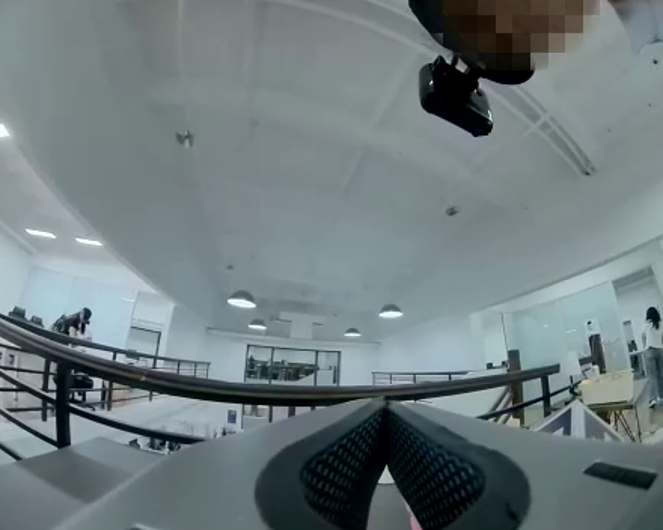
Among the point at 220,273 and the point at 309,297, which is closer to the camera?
the point at 220,273

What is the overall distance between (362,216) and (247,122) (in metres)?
2.162

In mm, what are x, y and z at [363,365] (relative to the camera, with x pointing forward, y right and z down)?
(6583, 912, 3101)

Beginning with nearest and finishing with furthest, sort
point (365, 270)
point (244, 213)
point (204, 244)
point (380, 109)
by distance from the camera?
point (380, 109) < point (244, 213) < point (204, 244) < point (365, 270)

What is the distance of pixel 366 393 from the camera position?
0.851m

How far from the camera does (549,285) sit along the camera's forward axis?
2.278 metres

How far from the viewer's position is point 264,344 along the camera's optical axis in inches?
270.00

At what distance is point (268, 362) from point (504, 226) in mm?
6999

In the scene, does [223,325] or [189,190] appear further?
[223,325]

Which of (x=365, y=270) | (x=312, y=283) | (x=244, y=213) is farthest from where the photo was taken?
(x=312, y=283)

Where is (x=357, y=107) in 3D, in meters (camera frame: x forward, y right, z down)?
(2.184, 0.204, -1.671)

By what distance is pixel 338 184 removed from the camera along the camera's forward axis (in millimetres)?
3246

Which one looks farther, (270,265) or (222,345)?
(222,345)

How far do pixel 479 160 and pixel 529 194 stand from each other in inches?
47.42

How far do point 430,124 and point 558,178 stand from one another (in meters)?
2.172

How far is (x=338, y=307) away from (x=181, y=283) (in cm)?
442.1

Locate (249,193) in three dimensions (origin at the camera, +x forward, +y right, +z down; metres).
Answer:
(3.524, -1.284, -1.099)

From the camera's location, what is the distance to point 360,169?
294.4cm

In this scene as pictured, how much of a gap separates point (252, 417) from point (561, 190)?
9.811m

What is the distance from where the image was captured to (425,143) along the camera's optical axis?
94.92 inches

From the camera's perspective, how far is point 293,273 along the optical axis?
559.7 centimetres

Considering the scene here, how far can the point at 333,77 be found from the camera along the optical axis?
1922mm

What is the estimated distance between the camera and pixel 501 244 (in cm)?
313.4
